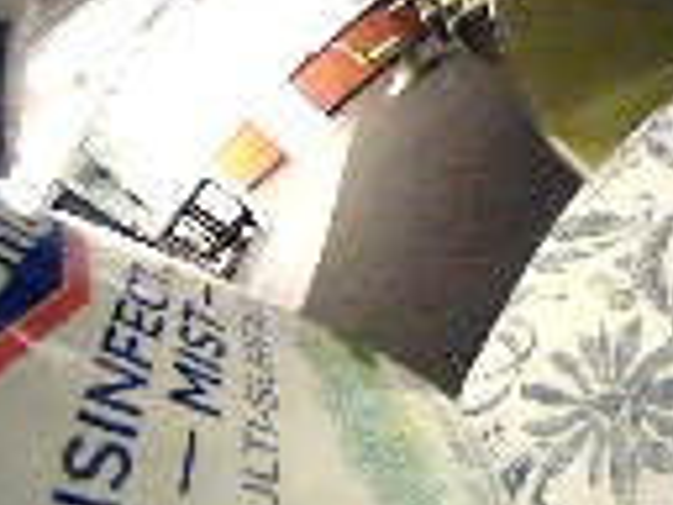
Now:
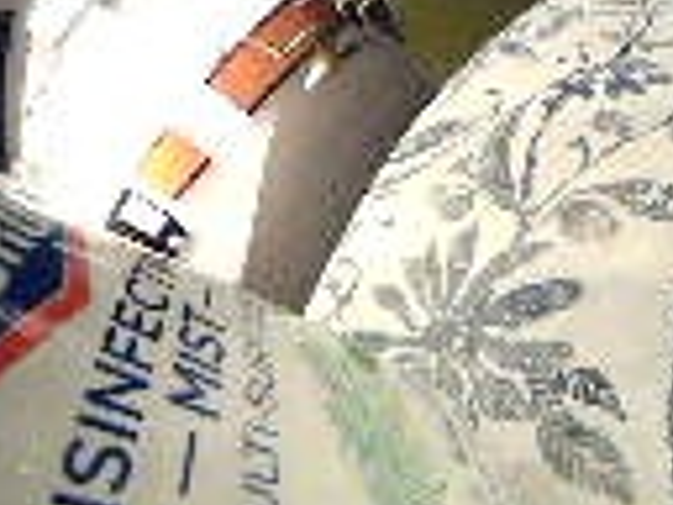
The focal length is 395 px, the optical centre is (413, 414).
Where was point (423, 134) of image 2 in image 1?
[580, 219]
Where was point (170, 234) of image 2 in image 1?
[244, 224]
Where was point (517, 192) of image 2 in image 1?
[670, 298]
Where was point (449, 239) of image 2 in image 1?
[617, 326]
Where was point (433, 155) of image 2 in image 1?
[595, 245]
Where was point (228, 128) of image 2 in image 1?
[307, 128]
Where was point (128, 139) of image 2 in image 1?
[210, 127]
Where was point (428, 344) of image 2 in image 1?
[601, 408]
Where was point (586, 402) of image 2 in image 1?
out of view
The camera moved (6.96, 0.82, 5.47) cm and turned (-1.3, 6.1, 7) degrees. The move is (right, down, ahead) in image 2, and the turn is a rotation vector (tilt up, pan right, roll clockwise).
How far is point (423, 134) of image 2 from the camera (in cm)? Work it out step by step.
In image 1: (580, 219)
Lens distortion: too large to triangulate
Depth: about 20.4 cm
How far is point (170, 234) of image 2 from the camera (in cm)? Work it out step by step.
In image 1: (244, 224)
Lens distortion: too large to triangulate
Depth: about 346.5 cm
